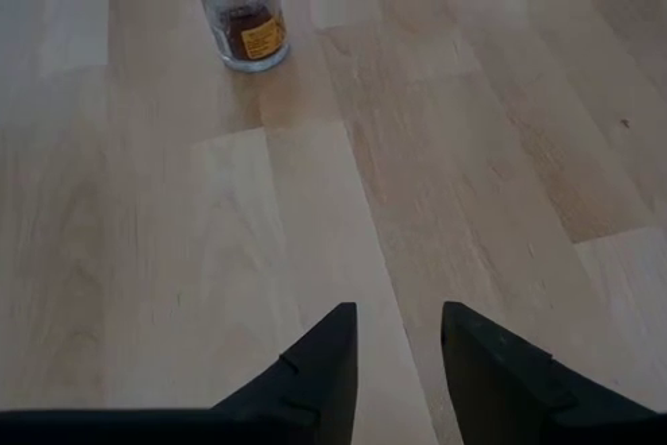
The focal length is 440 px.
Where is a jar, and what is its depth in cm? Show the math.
Position in the image: (248, 26)
Endpoints: (215, 39), (284, 25)
Apparent size = sqrt((284 - 215)^2 + (39 - 25)^2) = 70 px
Actual size: about 3.9 cm
Depth = focal length * actual size / apparent size = 440 * 3.9 / 70 = 24.5 cm
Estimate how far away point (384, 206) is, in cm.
21.4
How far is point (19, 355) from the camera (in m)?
0.187
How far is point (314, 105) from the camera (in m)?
0.244
